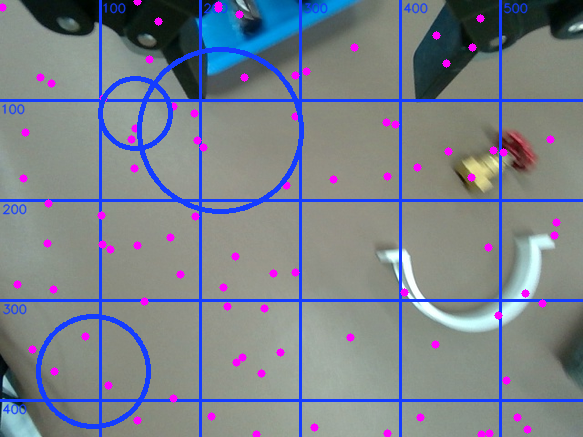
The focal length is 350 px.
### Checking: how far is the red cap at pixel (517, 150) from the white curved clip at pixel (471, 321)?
~199 millimetres

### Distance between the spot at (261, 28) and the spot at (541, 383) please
~532 millimetres

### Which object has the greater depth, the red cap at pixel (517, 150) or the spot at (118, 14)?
the red cap at pixel (517, 150)

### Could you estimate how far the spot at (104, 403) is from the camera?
~371 millimetres

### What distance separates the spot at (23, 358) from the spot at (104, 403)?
~96 millimetres

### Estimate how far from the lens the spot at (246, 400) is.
~383 millimetres

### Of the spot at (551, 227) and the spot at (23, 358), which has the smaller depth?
the spot at (23, 358)

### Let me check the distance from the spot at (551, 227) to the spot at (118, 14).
~500 millimetres

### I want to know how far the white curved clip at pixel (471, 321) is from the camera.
~389 millimetres

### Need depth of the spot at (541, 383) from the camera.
~411 millimetres

